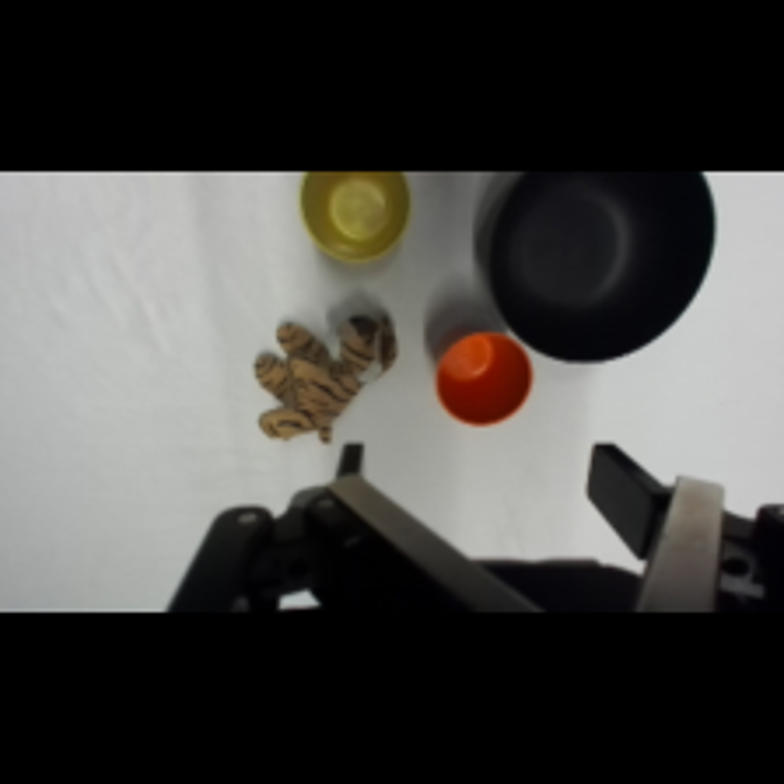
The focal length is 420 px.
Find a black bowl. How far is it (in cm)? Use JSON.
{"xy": [596, 264], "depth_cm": 38.9}
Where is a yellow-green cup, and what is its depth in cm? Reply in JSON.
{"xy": [355, 211], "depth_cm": 36.8}
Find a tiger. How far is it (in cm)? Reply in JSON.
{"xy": [320, 379], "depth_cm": 35.4}
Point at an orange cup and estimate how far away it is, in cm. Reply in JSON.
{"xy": [484, 379], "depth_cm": 41.2}
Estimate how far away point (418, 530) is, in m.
0.089
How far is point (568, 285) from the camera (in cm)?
39.6
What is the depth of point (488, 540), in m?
0.495
